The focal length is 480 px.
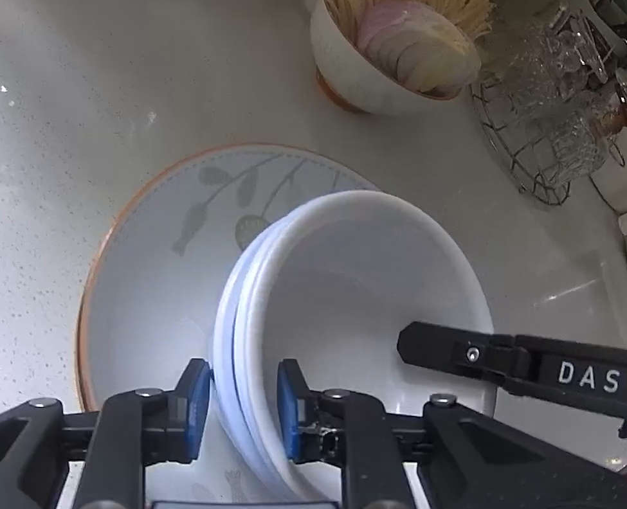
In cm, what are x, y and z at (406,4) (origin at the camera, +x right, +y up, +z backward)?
(5.9, 14.7, -25.7)

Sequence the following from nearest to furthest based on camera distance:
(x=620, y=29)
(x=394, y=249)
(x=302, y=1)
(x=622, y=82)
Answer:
(x=394, y=249) < (x=302, y=1) < (x=622, y=82) < (x=620, y=29)

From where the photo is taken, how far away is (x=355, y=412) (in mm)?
100

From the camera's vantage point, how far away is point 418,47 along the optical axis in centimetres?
26.4

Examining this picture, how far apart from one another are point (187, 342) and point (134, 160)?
0.346 feet

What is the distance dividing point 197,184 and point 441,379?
13.3 centimetres

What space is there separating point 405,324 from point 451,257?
37mm

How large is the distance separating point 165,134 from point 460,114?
285 mm

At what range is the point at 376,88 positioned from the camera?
0.930ft

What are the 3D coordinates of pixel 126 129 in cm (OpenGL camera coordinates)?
(-10.1, 7.0, -24.7)

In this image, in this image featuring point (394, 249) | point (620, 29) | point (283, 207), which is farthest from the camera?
point (620, 29)

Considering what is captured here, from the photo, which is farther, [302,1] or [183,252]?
[302,1]

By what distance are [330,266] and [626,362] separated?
4.57 inches

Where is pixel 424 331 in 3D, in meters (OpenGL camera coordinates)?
(0.045, -0.031, -0.193)

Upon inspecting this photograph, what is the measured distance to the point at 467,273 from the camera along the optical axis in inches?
7.61

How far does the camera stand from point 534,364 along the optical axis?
153 mm

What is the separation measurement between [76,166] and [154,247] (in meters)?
0.077

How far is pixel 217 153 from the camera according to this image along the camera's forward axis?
204 millimetres

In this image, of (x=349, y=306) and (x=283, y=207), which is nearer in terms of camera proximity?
(x=349, y=306)

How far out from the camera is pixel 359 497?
0.065 metres

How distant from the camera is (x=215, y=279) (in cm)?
21.5

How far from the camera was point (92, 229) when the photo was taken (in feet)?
0.718

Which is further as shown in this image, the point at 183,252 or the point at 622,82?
the point at 622,82
